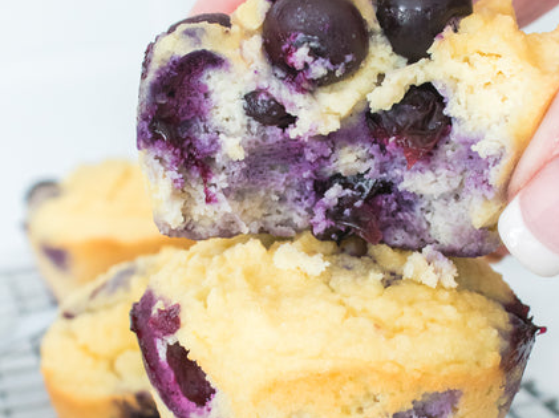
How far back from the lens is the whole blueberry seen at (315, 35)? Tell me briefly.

The z-distance from the camera to the whole blueberry seen at (315, 35) is 25.3cm.

